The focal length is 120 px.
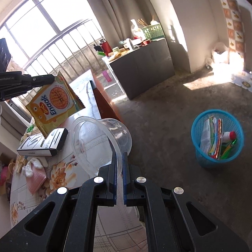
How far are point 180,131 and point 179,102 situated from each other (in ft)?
0.849

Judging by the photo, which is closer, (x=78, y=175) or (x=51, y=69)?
(x=78, y=175)

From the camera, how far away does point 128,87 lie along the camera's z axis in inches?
39.06

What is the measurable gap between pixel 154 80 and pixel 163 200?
1.090m

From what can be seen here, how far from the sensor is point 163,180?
554mm

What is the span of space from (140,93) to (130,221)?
3.419 feet

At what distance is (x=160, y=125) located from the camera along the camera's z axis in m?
0.778

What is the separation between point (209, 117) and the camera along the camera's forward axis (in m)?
0.426

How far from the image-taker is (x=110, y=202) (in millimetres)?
66

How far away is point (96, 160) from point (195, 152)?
586 mm

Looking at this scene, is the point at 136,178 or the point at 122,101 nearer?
the point at 136,178

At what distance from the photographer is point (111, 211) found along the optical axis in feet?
0.478

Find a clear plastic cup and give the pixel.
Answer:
(98, 139)

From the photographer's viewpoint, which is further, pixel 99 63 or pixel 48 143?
pixel 99 63

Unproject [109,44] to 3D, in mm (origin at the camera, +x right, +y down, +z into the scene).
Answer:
(-150, -784, 936)

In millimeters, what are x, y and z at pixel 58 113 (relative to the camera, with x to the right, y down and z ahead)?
(-142, -28, 222)

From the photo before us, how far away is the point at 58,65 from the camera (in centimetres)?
166.2

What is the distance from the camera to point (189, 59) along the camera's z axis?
2.815ft
